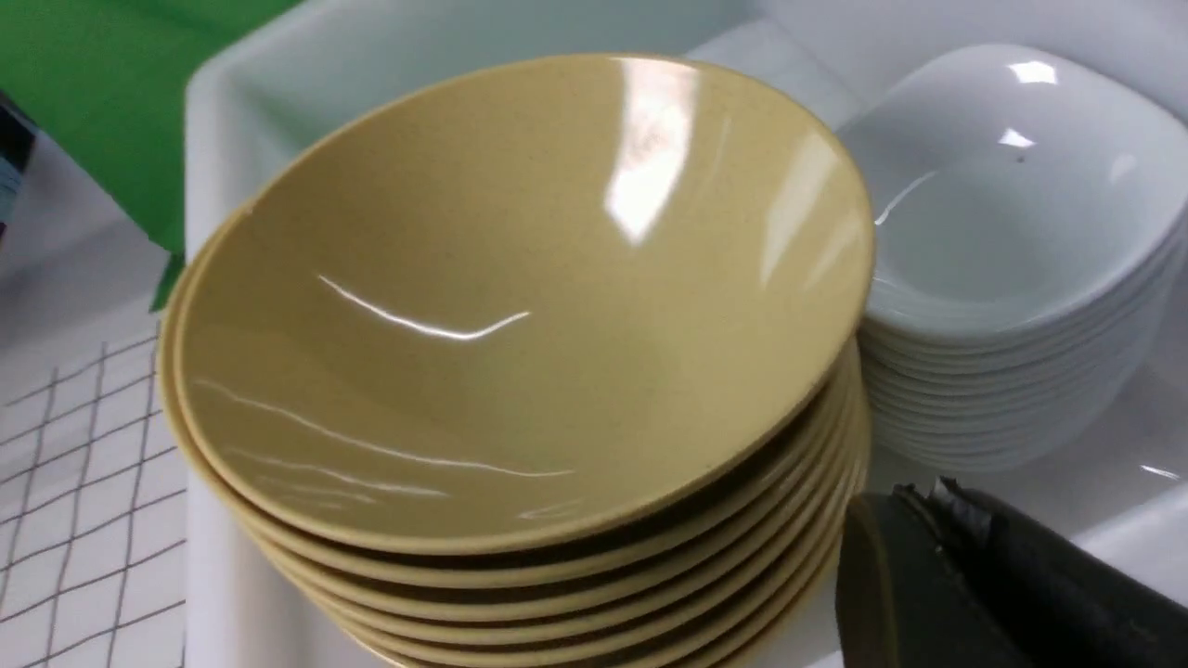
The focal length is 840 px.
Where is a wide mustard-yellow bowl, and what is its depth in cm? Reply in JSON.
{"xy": [521, 305], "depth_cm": 34.8}
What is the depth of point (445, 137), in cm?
34.0
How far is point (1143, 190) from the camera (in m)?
0.261
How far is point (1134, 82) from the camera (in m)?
0.286
